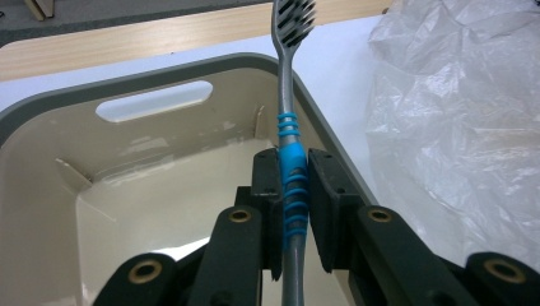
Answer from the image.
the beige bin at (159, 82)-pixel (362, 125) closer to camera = The beige bin at (159, 82).
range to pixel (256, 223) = 6.7 centimetres.
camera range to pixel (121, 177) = 23.5 centimetres.
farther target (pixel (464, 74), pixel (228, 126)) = Pixel (228, 126).
